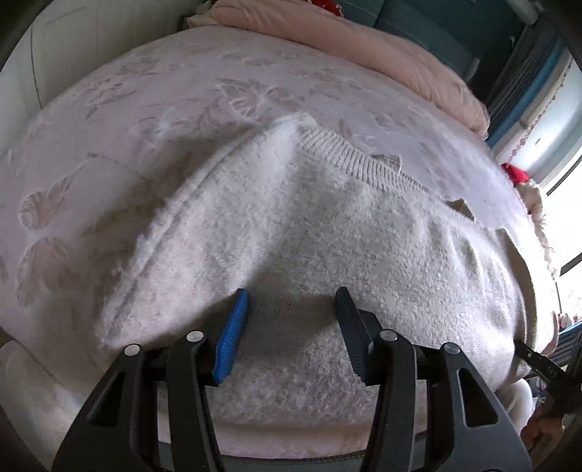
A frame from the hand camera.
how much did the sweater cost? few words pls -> Can't tell from the photo.
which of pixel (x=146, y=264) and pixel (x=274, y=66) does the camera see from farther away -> pixel (x=274, y=66)
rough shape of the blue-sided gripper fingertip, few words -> Narrow, tapering to a tip
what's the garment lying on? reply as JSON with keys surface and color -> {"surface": "padded fabric, like bedding", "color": "pale pink"}
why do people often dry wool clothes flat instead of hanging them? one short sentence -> The weight of the wet wool can stretch it out of shape if it's hung.
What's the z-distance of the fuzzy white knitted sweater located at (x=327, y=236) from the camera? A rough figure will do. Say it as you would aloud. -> one hundred forty-seven millimetres
